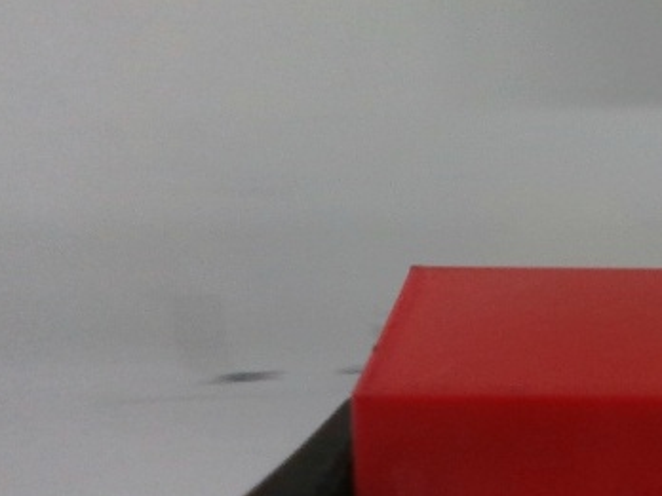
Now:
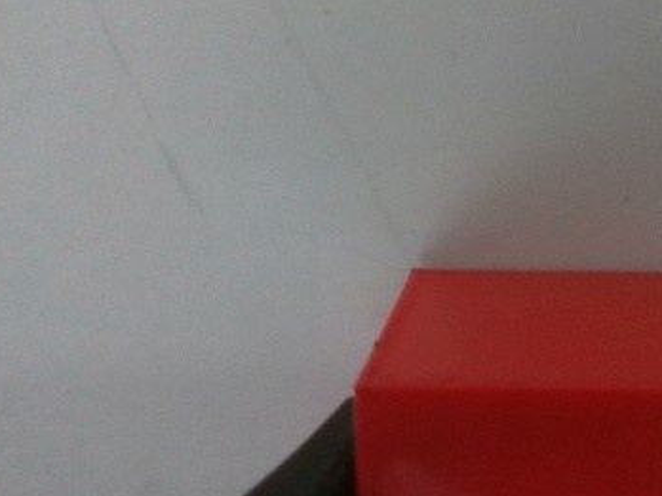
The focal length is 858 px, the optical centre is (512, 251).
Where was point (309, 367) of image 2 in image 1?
[108, 236]
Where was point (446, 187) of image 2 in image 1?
[191, 122]
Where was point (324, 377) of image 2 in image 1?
[118, 242]
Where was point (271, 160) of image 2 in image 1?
[82, 105]
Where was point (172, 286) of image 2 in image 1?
[23, 182]
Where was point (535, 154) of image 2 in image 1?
[246, 103]
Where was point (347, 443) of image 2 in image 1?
on the gripper
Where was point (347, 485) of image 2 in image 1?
on the gripper
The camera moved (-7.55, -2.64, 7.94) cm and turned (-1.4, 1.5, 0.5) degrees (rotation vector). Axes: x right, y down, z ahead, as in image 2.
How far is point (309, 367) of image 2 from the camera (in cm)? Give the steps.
In image 1: (108, 236)
Lens distortion: small
Without the rotation = (108, 236) rotated by (1.4, -1.5, -0.5) degrees = (80, 218)
Parallax in x = 80 - 309 = -229 px
Pixels from centre = 80 - 512 = -432 px
Depth = (focal length × move right - pixels from centre × move ahead) / parallax = (858 × (-7.55) - (-432) × 7.94) / (-229) = (-6477.9 - (-3430.08)) / (-229) = -3047.82 / (-229) = 13.3 cm
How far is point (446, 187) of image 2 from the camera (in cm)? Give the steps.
In image 1: (191, 122)
Lens distortion: small
Without the rotation = (191, 122) rotated by (1.4, -1.5, -0.5) degrees = (163, 102)
Parallax in x = 163 - 446 = -283 px
Pixels from centre = 163 - 512 = -349 px
Depth = (focal length × move right - pixels from centre × move ahead) / parallax = (858 × (-7.55) - (-349) × 7.94) / (-283) = (-6477.9 - (-2771.06)) / (-283) = -3706.84 / (-283) = 13.1 cm
